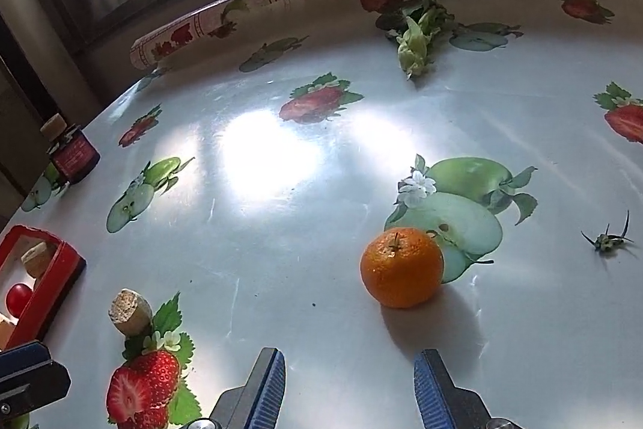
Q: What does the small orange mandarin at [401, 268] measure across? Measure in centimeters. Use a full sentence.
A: The physical width of the small orange mandarin at [401, 268] comes out to 3.6 cm.
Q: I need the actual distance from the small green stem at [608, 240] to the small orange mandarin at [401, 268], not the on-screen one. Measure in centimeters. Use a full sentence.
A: As the crow flies, the small green stem at [608, 240] to the small orange mandarin at [401, 268] is 11.1 cm.
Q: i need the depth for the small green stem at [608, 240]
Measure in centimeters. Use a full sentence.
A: The small green stem at [608, 240] has a depth from the camera of 15.3 cm.
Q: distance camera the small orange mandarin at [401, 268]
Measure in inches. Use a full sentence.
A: The small orange mandarin at [401, 268] has a depth from the camera of 5.8 in.
